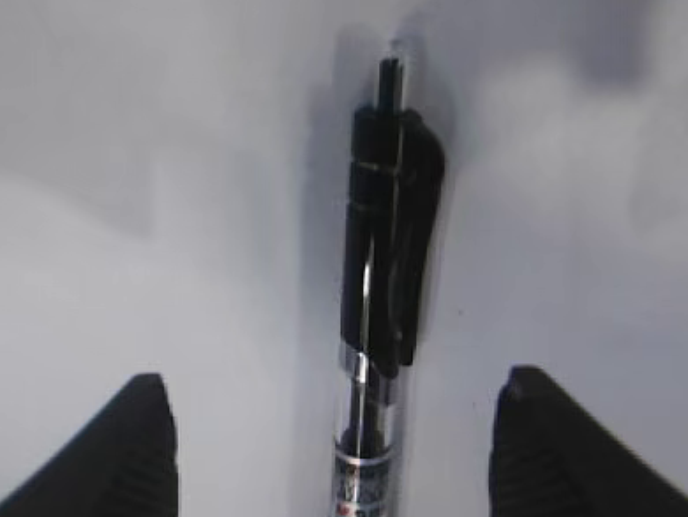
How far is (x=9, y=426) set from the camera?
186 millimetres

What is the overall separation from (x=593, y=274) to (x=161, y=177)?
0.264 feet

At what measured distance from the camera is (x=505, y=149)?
14.9 centimetres

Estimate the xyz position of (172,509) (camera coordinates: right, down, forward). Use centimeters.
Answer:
(-2.3, 3.3, 11.7)

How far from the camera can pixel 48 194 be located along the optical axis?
0.161 m

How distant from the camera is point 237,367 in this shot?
0.174m

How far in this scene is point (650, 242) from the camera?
154mm

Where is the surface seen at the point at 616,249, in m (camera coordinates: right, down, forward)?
(0.048, -0.002, 0.155)

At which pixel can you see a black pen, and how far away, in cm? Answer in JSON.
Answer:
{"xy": [374, 355], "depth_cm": 15.7}

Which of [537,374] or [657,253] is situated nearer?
[537,374]

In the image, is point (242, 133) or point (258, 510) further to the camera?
point (258, 510)

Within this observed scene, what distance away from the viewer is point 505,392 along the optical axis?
0.111 m

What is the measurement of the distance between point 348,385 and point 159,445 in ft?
0.191

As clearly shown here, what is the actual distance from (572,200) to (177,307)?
0.077 metres

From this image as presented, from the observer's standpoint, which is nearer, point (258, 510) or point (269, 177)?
point (269, 177)

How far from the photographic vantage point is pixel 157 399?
0.107 metres

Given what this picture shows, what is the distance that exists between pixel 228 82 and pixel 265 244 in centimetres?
3.1

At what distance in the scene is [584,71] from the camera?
142 millimetres
